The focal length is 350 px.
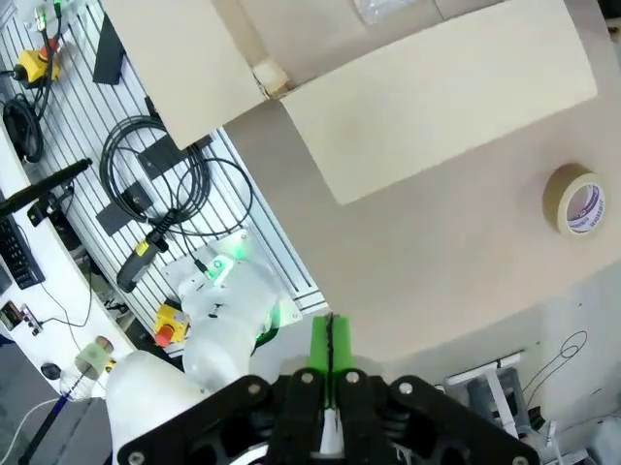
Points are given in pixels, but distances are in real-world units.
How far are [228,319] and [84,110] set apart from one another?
0.53m

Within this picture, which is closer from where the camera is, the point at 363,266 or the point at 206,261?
the point at 363,266

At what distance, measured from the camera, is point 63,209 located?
0.68 metres

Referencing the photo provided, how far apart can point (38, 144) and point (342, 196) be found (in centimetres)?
69.0

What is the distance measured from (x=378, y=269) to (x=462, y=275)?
0.449 feet

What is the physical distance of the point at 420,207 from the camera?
18.45 inches

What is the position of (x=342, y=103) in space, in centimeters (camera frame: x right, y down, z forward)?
(2.8, -13.3, 31.2)

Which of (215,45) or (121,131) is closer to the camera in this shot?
(215,45)

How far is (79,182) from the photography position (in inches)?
25.50

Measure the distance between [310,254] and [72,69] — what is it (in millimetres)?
630

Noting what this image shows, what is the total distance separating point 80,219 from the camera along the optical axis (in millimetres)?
687

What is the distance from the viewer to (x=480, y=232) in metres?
0.48

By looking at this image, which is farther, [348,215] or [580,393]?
[580,393]

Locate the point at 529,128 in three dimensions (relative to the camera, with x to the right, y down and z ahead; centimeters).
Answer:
(30.1, -15.9, 39.9)

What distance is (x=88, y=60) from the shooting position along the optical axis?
20.75 inches

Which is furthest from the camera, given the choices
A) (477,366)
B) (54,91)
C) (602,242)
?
(477,366)

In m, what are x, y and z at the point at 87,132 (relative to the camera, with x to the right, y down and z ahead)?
(-0.474, -0.232, 0.597)

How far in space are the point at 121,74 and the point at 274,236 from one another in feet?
1.48

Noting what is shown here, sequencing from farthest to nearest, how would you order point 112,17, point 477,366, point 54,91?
point 477,366 > point 54,91 > point 112,17

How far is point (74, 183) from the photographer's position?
1.954ft

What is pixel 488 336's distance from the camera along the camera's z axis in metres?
1.71

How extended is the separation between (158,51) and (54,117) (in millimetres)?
499

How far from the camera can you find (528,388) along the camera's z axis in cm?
191.3
